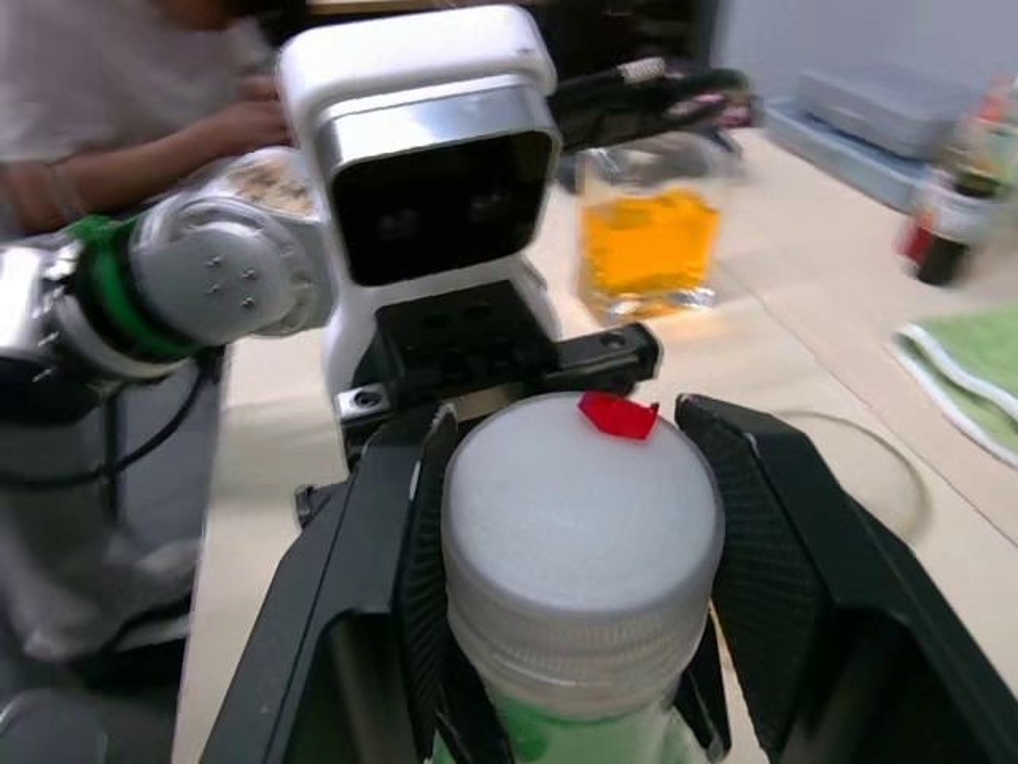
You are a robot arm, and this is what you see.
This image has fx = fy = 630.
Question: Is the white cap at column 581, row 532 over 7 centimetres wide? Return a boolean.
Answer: False

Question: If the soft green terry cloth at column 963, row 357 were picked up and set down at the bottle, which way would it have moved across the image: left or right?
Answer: left

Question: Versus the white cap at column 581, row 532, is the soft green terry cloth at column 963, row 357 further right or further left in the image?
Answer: right

